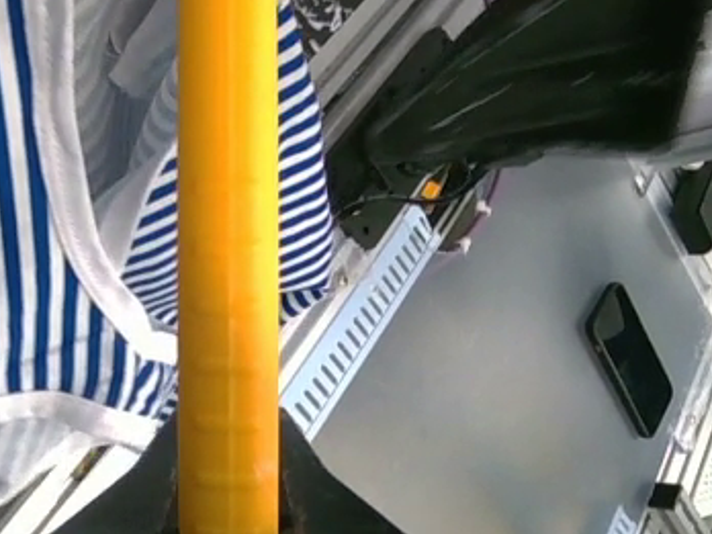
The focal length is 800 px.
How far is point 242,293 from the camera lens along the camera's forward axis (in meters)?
0.085

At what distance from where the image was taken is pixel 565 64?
220mm

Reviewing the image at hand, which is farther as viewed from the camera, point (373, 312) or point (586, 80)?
point (373, 312)

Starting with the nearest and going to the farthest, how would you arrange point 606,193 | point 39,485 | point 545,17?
point 545,17
point 39,485
point 606,193

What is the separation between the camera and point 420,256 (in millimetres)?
622

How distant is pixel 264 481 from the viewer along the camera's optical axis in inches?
3.36

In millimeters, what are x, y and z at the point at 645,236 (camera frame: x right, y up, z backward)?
(295, 30, -871)

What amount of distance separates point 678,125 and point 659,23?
27 mm

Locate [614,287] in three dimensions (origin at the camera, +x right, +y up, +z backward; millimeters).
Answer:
(245, -21, -802)

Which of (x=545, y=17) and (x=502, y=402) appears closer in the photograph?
(x=545, y=17)

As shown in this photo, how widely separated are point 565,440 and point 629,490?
117 mm

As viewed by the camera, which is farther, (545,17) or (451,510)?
(451,510)

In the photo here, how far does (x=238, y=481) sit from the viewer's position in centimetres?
8.4

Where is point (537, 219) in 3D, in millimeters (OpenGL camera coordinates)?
(157, 40, -736)

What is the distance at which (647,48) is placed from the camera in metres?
0.217

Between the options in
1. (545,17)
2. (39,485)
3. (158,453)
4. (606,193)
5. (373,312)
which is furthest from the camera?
(606,193)

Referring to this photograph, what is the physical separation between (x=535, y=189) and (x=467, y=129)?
0.527m

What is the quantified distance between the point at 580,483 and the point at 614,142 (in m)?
0.572

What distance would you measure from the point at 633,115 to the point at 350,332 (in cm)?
35.4

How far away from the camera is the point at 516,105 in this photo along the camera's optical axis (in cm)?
22.6

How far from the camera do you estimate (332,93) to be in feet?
1.918

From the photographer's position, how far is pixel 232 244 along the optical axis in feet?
0.280

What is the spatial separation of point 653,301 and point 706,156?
0.155 m
